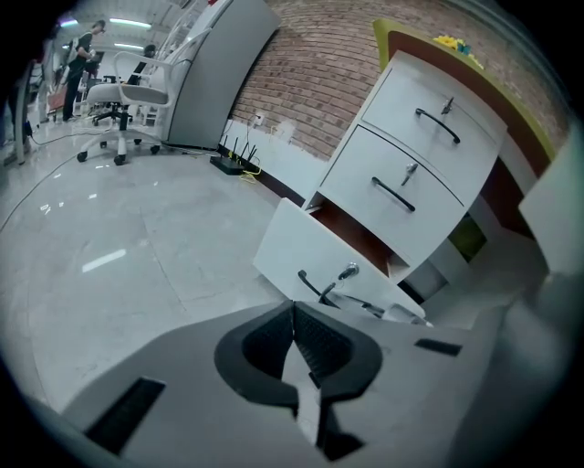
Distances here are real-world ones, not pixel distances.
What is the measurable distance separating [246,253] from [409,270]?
45.3 cm

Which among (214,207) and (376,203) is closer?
(376,203)

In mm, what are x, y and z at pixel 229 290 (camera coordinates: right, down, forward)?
(-149, 140, 305)

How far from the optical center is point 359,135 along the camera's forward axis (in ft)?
0.827

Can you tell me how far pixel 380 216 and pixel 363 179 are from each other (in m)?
0.091

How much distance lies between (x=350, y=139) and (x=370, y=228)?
213 mm

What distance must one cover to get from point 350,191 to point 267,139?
0.929m

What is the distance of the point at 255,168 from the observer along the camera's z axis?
990mm

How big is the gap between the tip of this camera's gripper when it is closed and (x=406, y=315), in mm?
103

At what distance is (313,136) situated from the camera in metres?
0.780

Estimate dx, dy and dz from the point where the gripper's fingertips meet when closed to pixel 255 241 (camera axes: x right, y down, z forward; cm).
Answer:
(-13.3, -2.2, 37.6)

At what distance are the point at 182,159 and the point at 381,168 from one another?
1.106 metres

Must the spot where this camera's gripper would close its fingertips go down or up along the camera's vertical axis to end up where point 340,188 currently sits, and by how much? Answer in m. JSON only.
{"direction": "up", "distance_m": 0.159}

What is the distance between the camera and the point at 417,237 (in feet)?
0.801

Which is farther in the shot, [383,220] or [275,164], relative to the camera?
[275,164]

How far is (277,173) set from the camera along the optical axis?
3.043 feet

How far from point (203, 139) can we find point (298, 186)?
997mm

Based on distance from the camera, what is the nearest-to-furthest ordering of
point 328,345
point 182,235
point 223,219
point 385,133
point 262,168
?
point 328,345, point 385,133, point 182,235, point 223,219, point 262,168

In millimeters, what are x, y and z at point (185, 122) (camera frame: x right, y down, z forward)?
(-830, -877, 748)

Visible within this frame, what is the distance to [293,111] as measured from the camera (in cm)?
78.4

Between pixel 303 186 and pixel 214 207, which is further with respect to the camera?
pixel 303 186

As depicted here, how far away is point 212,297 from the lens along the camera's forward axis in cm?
27.0

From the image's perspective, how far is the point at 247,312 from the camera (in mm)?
85

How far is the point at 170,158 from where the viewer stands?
660 millimetres

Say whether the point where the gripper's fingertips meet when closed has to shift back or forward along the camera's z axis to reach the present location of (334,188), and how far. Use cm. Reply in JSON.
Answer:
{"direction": "forward", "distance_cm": 20.8}

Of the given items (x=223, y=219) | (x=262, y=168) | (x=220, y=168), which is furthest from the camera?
(x=262, y=168)

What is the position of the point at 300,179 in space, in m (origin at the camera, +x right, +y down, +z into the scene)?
(0.065, -0.351, 0.871)
